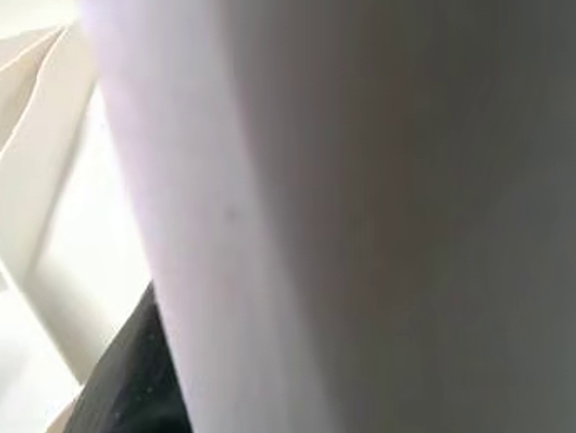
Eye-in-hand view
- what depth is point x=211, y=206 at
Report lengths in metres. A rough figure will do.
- About 0.05m from the camera.
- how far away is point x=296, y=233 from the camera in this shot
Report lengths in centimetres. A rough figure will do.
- Depth: 5cm.
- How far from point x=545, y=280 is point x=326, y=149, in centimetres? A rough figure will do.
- Roughly 2cm.
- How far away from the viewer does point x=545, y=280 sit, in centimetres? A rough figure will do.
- It's 5cm away.
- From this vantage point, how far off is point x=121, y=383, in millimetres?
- It's roughly 67mm from the lens.
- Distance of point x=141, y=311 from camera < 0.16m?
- yes
